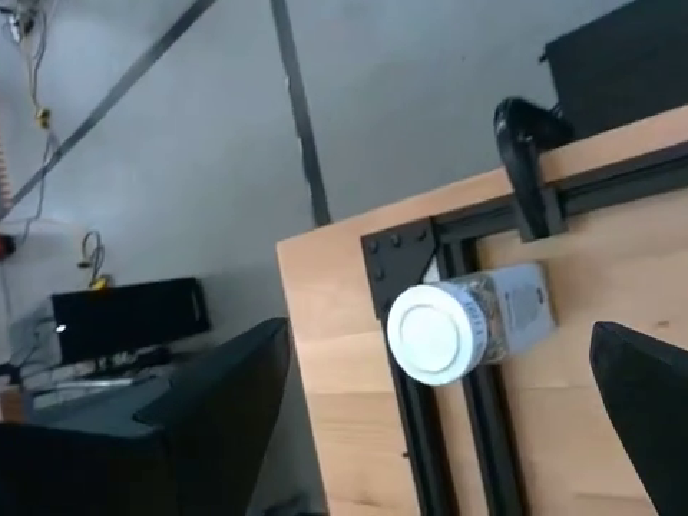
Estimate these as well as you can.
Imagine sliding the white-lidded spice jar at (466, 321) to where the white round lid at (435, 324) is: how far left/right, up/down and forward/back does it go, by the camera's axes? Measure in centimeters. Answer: 1.2 cm to the left; 0.2 cm down; 0.6 cm forward
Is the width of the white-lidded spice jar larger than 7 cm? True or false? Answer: false
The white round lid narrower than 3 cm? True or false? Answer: false
